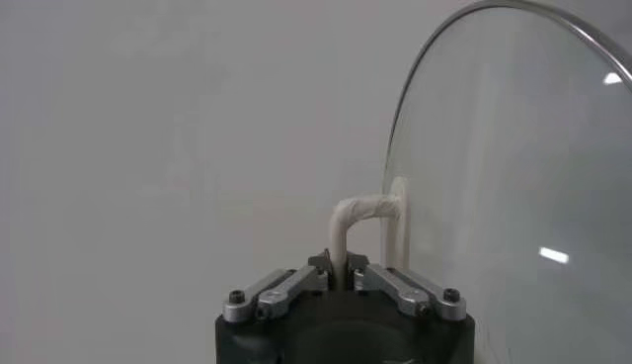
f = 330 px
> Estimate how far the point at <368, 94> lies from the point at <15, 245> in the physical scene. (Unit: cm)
about 66.9cm
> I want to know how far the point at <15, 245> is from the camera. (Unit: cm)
about 57.3cm
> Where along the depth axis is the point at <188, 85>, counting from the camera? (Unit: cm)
about 51.5cm
